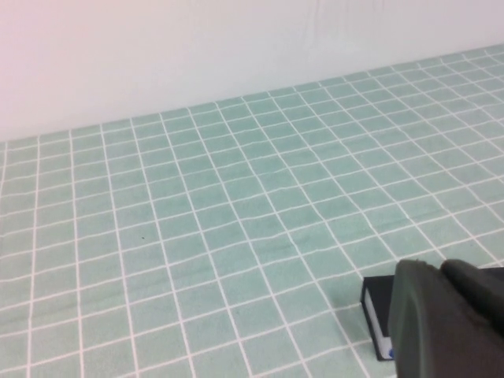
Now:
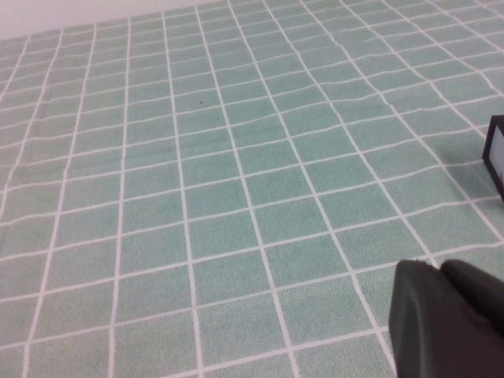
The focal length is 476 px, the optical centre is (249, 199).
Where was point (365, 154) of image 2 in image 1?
[276, 297]
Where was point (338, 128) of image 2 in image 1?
[256, 269]
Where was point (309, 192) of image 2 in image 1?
[235, 337]
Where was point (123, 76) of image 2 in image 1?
[70, 206]
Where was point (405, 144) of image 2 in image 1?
[306, 287]
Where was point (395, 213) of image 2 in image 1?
[298, 358]
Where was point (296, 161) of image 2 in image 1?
[224, 305]
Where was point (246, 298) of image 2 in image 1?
out of view
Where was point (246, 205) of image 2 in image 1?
[185, 353]
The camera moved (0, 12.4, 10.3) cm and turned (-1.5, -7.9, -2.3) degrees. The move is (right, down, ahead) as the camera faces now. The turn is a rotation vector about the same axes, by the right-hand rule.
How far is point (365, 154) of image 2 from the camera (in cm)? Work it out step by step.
Match in image 1: (276, 297)
Lens distortion: small
With the camera's turn undone = (276, 297) rotated by (1.5, 7.9, 2.3) degrees = (339, 288)
Disparity in y = 288 - 154 = 134 px
Pixels from centre = 288 - 199 = 89 px
Depth = (focal length · move down - pixels from centre · move ahead) / disparity = (476 · 12.4 - 89 · 10.3) / 134 = (5902.4 - 916.7) / 134 = 4985.7 / 134 = 37.2 cm
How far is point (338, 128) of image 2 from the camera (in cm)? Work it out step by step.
Match in image 1: (256, 269)
Lens distortion: small
With the camera's turn undone = (256, 269) rotated by (1.5, 7.9, 2.3) degrees = (319, 259)
Disparity in y = 259 - 128 = 131 px
Pixels from centre = 259 - 199 = 60 px
Depth = (focal length · move down - pixels from centre · move ahead) / disparity = (476 · 12.4 - 60 · 10.3) / 131 = (5902.4 - 618) / 131 = 5284.4 / 131 = 40.3 cm
